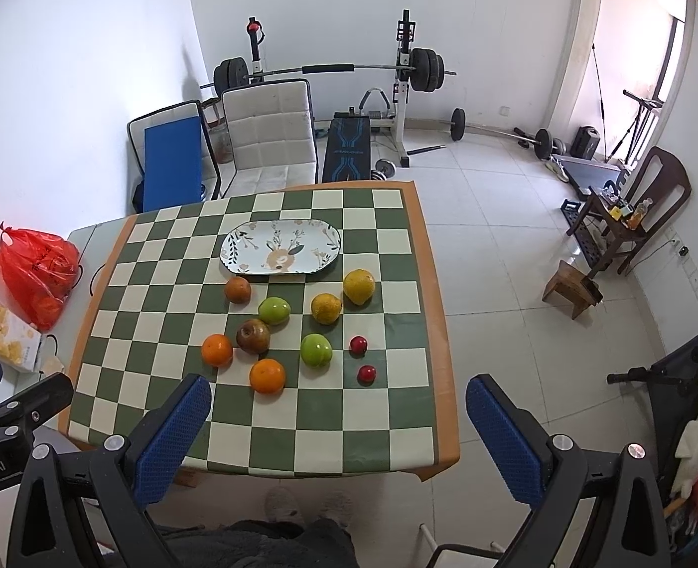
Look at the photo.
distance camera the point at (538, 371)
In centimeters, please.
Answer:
125.3cm
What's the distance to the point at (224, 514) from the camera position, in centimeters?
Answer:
90.7cm
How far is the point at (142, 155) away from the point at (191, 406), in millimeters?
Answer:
1645mm
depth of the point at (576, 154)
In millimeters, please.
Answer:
2344mm
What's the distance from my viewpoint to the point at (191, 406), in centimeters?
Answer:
9.5cm
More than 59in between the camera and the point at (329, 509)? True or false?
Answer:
false
